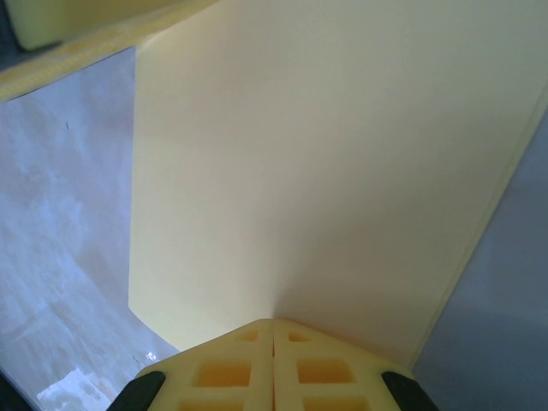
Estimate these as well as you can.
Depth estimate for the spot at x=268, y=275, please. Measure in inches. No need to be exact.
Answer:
That's 4 inches.
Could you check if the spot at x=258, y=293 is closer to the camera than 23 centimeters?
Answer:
yes
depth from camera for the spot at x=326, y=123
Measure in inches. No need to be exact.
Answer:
I'd say 3 inches.
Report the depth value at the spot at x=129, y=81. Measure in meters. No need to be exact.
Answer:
0.10 meters from the camera.
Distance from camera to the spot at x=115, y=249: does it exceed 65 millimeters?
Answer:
yes
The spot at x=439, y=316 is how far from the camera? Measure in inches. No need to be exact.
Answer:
Estimated at 3 inches.
